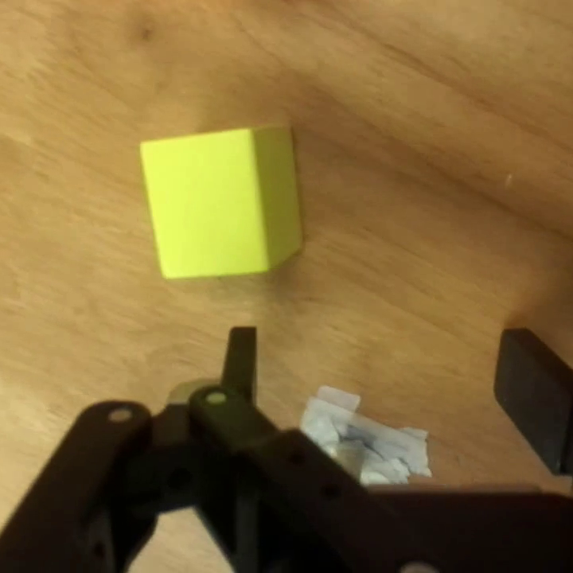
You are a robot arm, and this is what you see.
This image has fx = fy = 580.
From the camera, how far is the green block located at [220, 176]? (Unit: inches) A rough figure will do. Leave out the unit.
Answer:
5
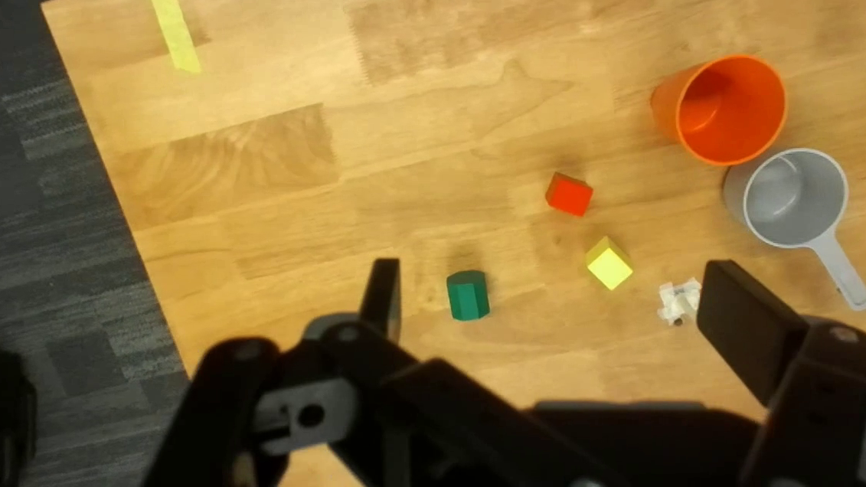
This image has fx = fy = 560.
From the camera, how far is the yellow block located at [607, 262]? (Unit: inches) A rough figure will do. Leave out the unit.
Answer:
21
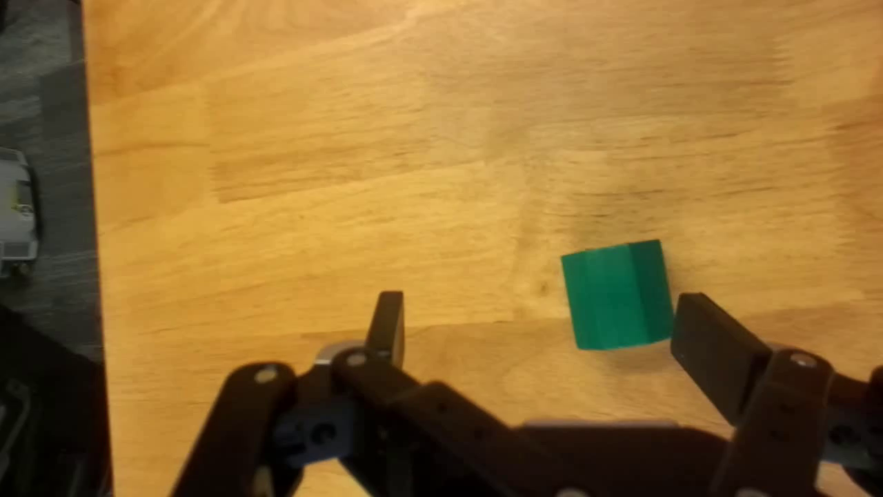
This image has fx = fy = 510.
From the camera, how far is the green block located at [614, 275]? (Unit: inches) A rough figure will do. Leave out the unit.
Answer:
7
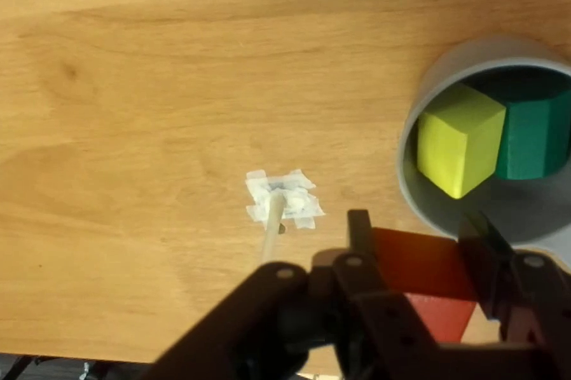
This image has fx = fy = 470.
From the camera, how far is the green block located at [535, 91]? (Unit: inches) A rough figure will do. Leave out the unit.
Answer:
8
